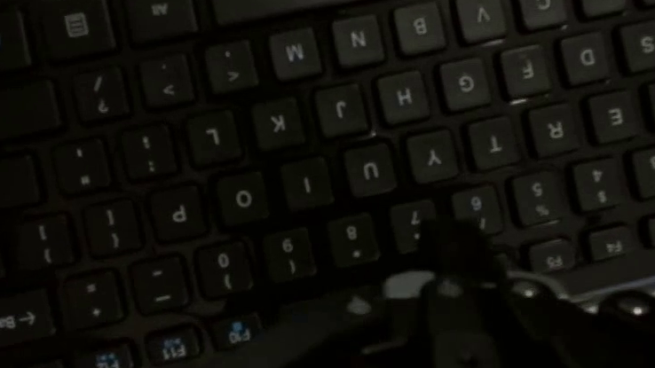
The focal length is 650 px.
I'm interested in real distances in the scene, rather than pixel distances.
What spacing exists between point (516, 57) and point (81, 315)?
14.7 cm

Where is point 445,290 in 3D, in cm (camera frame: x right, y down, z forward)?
(2.3, 2.1, 12.7)

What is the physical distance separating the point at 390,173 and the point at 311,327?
0.280ft

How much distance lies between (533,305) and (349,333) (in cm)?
3.6

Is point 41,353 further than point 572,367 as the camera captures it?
Yes

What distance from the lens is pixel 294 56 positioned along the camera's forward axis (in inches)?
7.49

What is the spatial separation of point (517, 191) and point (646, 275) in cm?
4.8

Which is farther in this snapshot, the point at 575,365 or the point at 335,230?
the point at 335,230

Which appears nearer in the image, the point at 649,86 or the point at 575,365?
the point at 575,365

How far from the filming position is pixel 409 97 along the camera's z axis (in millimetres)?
192

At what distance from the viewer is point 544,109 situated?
0.640 ft

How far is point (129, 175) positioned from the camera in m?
0.186

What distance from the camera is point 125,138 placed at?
7.34 inches

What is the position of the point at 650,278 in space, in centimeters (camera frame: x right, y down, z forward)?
(9.8, 2.9, 19.9)

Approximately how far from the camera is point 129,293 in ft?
0.617

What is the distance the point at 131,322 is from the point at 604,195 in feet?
0.475

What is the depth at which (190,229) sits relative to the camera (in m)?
0.187

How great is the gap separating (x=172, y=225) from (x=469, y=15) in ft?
0.349

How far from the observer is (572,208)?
0.197 metres

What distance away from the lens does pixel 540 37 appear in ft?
0.648

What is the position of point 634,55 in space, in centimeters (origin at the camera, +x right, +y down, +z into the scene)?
(9.2, -3.9, 19.7)
